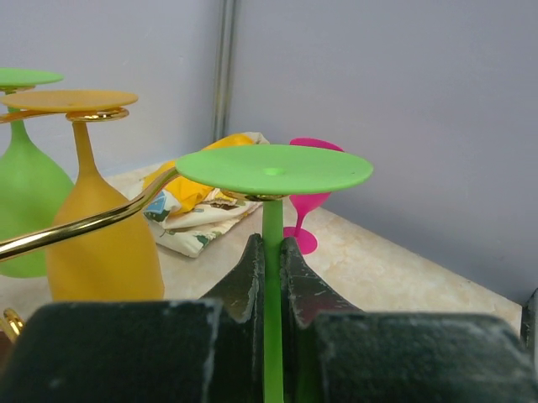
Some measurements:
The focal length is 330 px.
Q: Is the yellow cloth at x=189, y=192 positioned to the left or right of the gripper in this frame?
A: left
Q: Along the tool's pointing axis, how far past the tip is the yellow cloth in millimeters?
A: approx. 251 millimetres
Q: my fingertips and the stem at x=271, y=226: how far apart in millimeters?
A: approx. 21 millimetres
